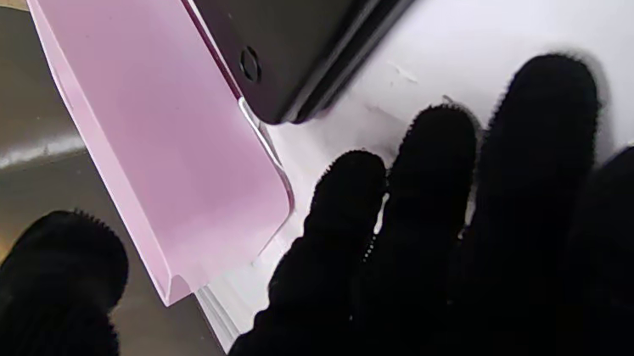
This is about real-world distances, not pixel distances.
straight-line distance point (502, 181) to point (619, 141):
21 mm
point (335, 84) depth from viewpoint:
145 mm
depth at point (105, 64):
208 mm
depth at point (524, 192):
76 mm
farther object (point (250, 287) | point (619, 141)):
point (250, 287)
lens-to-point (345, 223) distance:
111 mm
